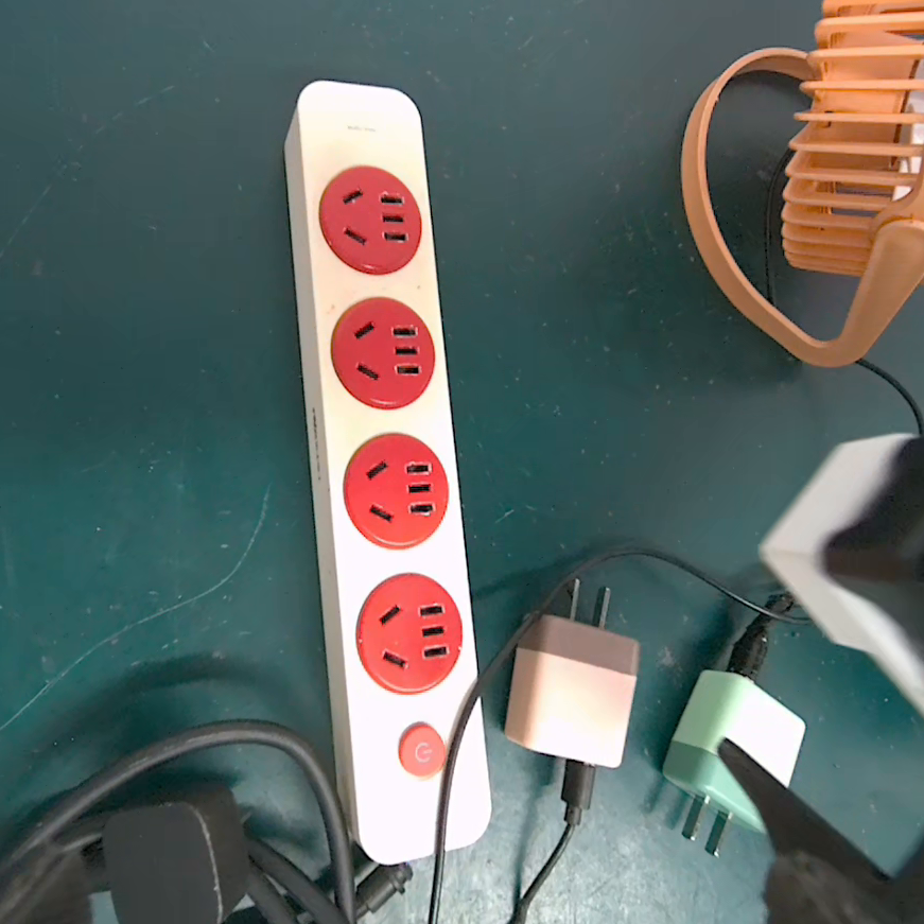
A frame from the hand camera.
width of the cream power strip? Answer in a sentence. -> From the image, the width of the cream power strip is estimated at 49 mm.
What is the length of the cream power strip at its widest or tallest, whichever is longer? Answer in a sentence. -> At its longest, the cream power strip measures roughly 243 mm.
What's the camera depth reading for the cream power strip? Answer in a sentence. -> The cream power strip lies at roughly 237 mm from the camera.
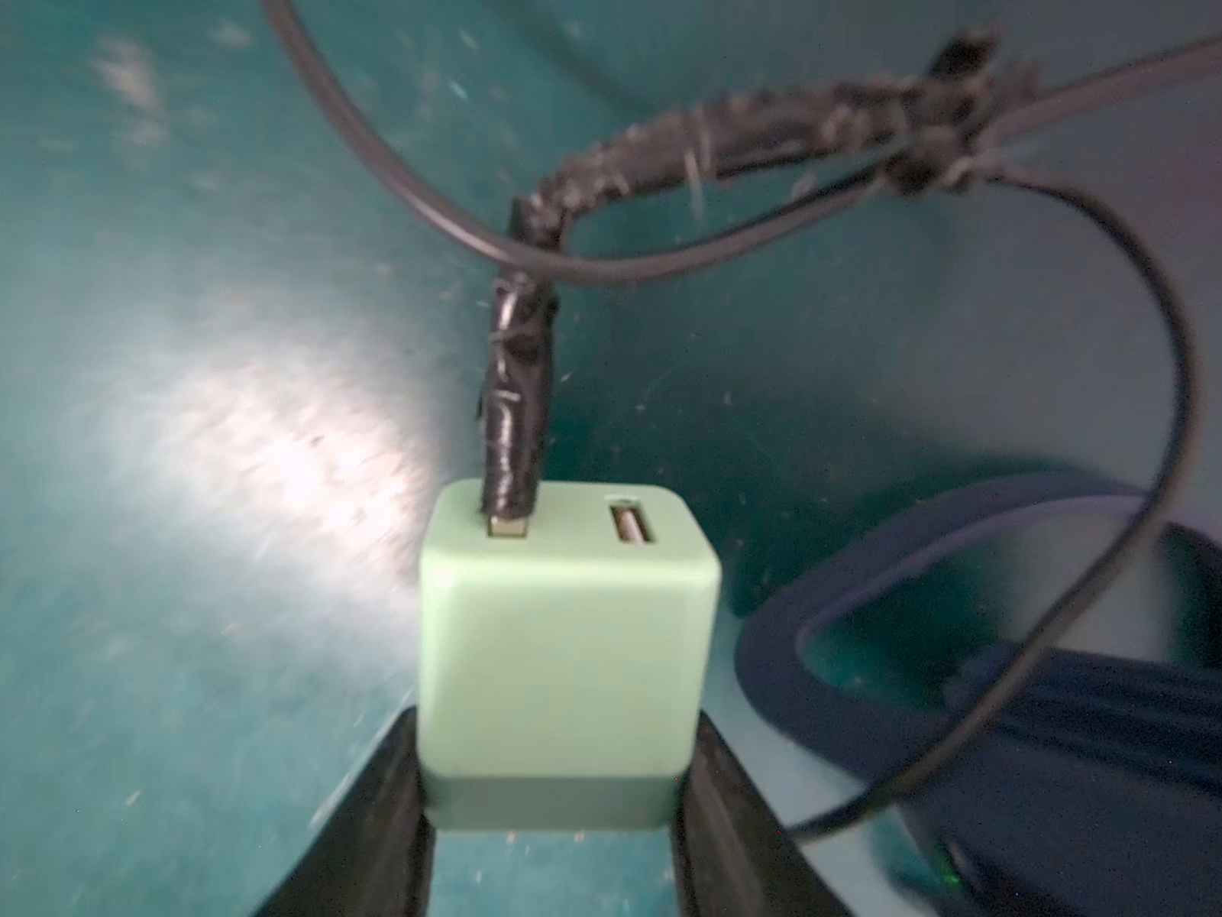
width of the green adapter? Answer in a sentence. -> From the image, the width of the green adapter is estimated at 40 mm.
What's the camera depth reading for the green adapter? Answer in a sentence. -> The green adapter lies at roughly 69 mm from the camera.
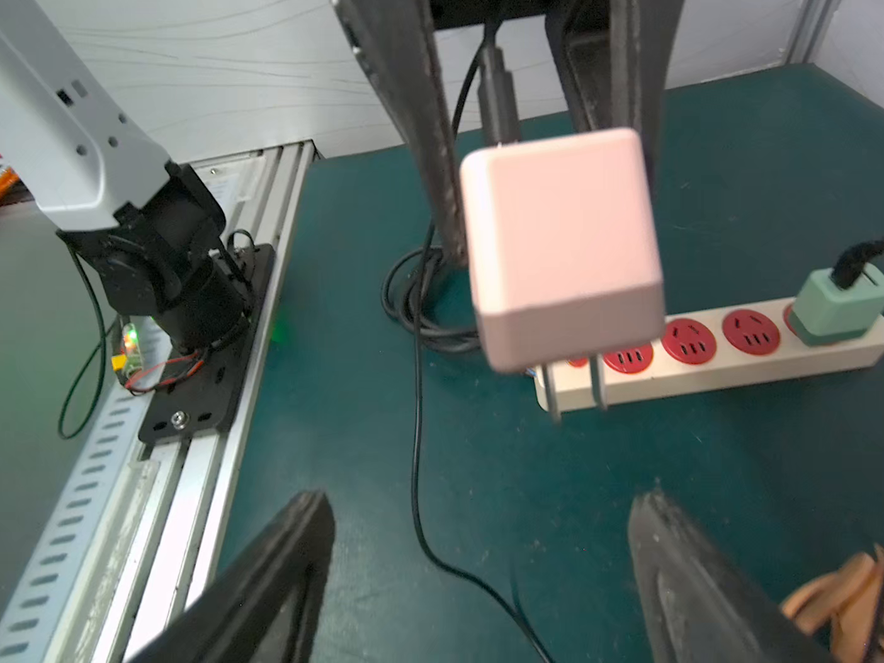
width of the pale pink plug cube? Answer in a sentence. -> From the image, the width of the pale pink plug cube is estimated at 34 mm.
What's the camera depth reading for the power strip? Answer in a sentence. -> The power strip lies at roughly 300 mm from the camera.
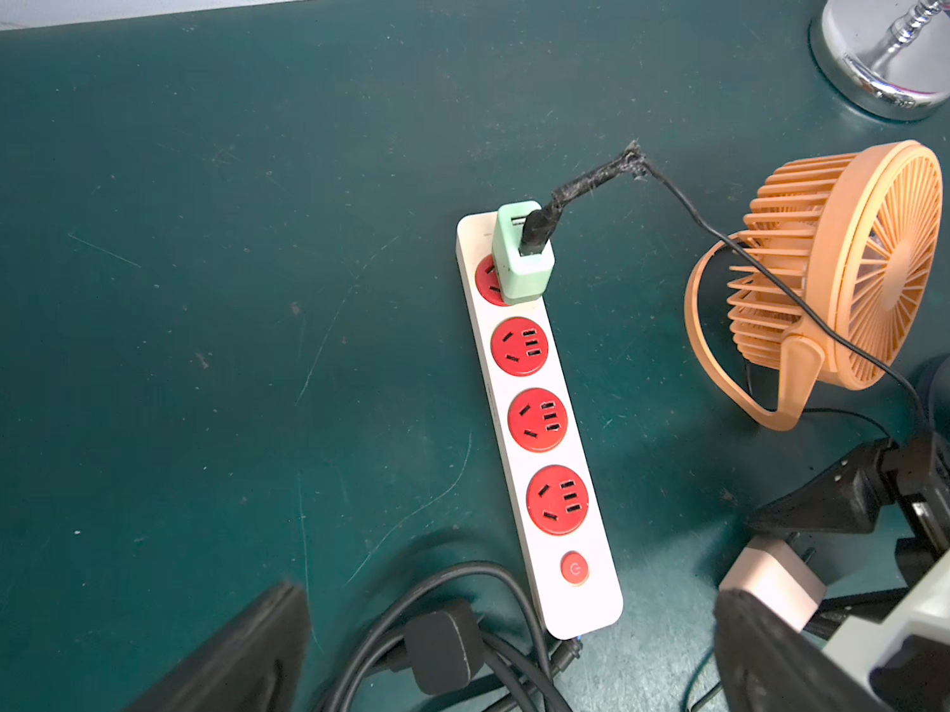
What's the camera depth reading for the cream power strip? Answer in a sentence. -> The cream power strip lies at roughly 236 mm from the camera.
